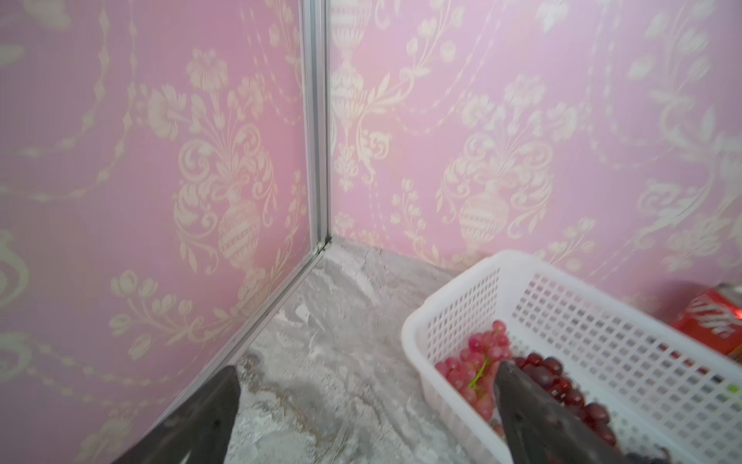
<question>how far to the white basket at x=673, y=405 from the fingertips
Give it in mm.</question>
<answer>417 mm</answer>
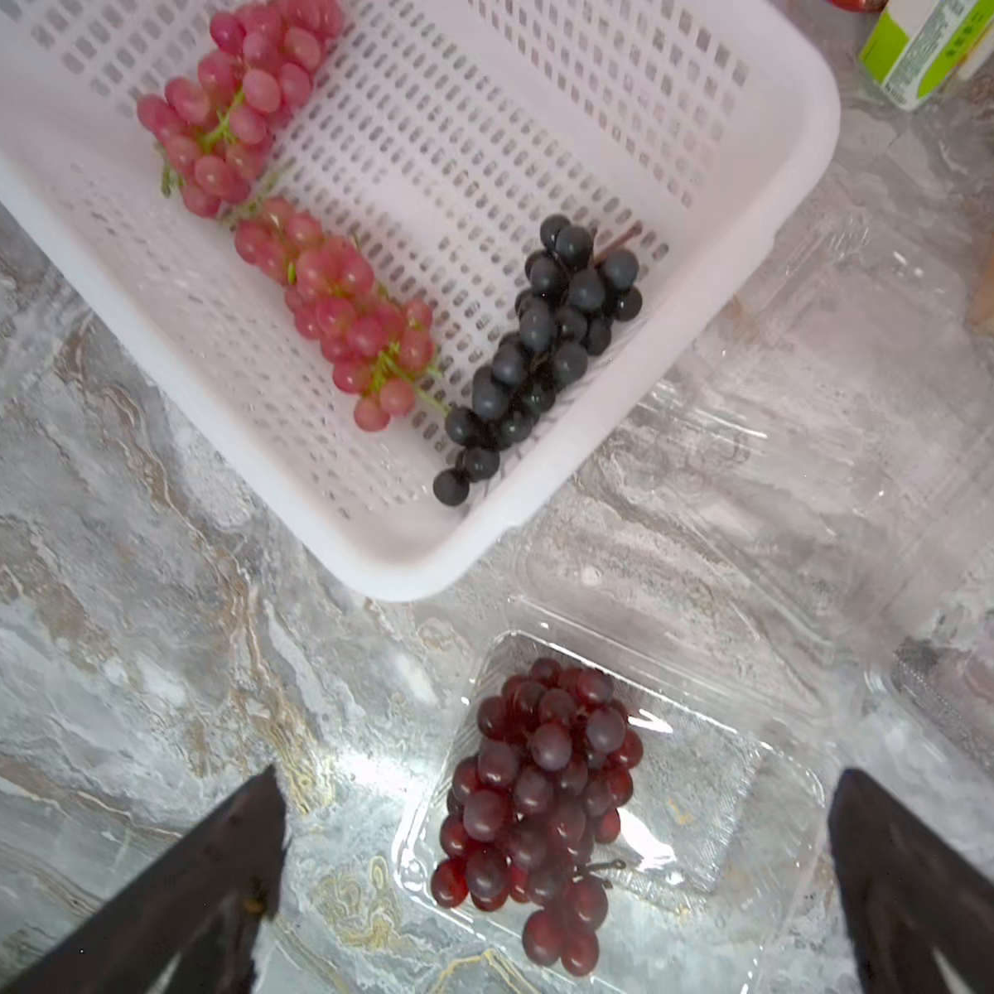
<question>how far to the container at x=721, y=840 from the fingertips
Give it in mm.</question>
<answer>255 mm</answer>
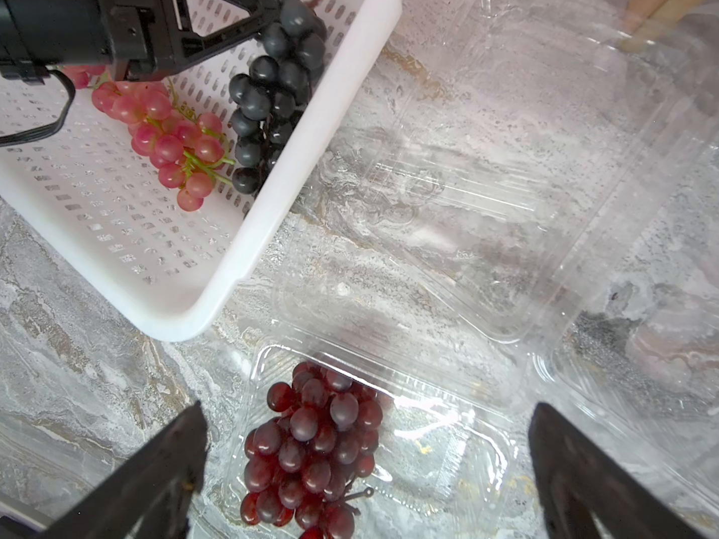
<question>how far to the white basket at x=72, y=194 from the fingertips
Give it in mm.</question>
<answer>250 mm</answer>
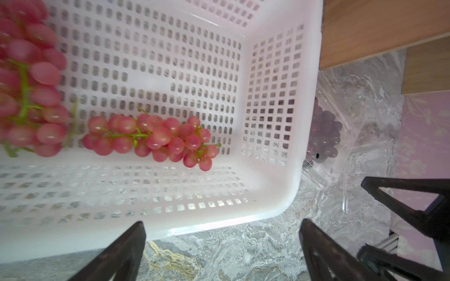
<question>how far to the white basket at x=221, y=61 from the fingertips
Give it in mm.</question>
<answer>220 mm</answer>
